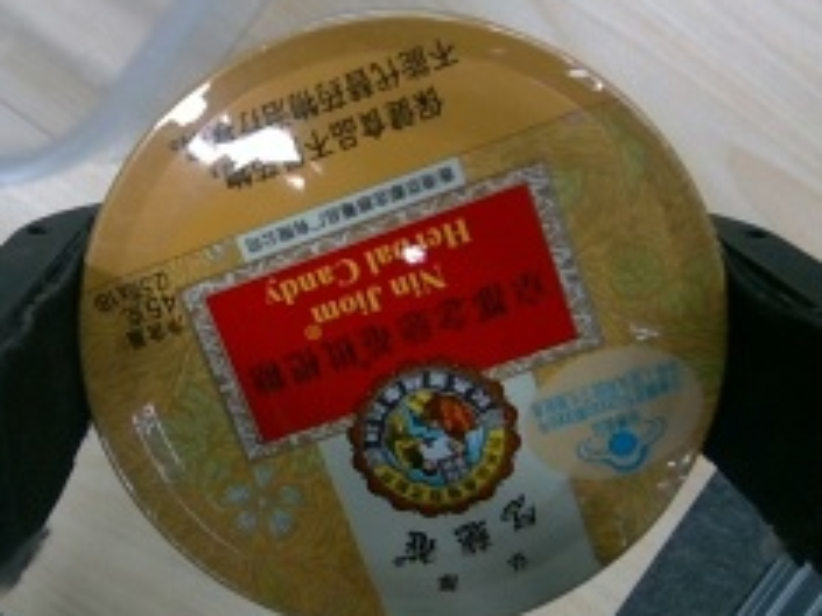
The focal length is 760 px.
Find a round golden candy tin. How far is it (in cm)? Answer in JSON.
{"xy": [404, 302], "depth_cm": 7.6}
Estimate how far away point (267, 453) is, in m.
0.079
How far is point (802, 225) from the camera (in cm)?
24.4
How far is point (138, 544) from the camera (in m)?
0.240
